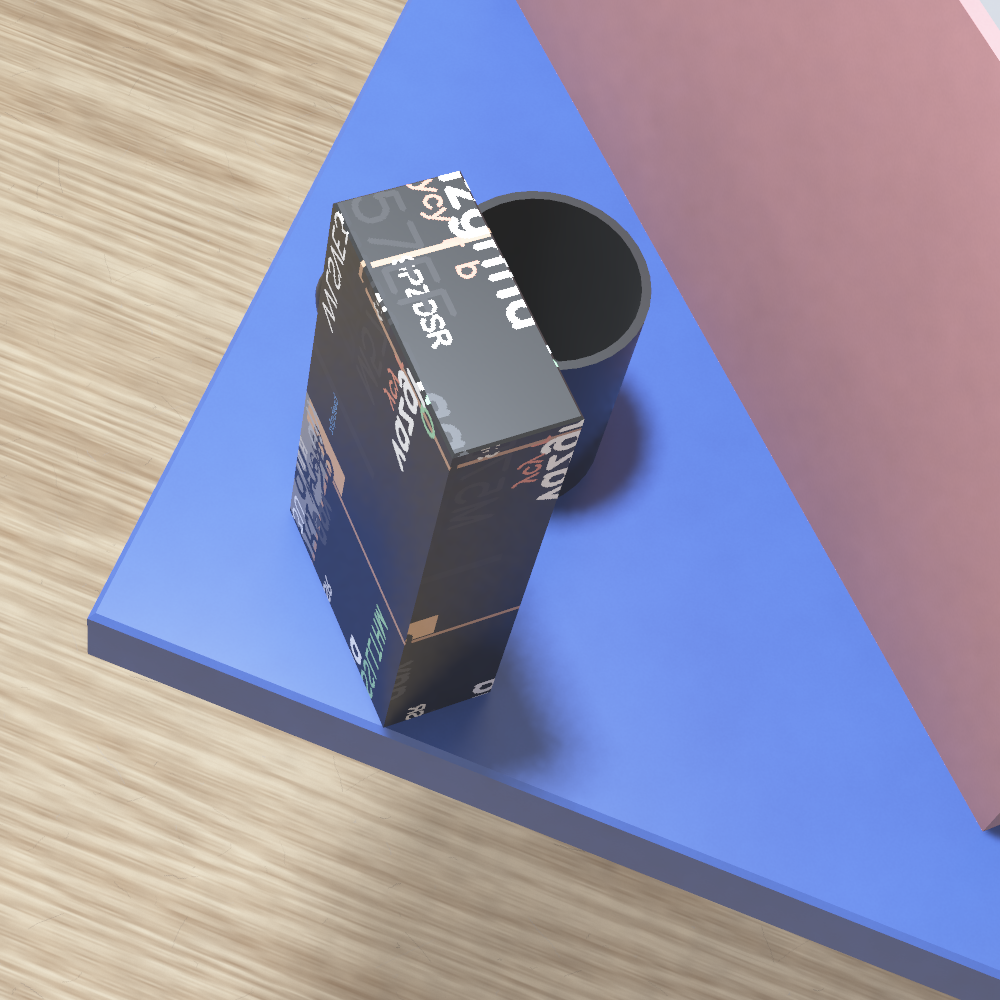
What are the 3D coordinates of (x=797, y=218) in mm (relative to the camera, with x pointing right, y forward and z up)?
(94, 721, 89)

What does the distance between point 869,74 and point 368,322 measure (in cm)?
16.7

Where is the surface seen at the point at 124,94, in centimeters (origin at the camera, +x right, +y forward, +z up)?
(-32.8, 199.9, 35.4)

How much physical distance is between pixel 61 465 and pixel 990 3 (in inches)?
45.36

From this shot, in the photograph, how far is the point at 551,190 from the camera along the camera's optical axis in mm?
831

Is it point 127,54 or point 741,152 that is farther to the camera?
point 127,54

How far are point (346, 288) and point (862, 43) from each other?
167 mm

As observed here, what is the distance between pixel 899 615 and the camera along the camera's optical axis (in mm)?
738

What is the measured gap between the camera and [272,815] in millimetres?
1694

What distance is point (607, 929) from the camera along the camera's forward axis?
5.543 ft

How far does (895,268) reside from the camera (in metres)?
0.675

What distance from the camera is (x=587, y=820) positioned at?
0.718 m

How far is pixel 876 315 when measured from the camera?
69.4cm

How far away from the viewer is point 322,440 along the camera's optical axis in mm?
685

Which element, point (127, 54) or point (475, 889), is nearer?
point (475, 889)

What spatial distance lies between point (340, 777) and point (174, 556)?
999 mm

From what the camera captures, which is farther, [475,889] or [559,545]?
[475,889]
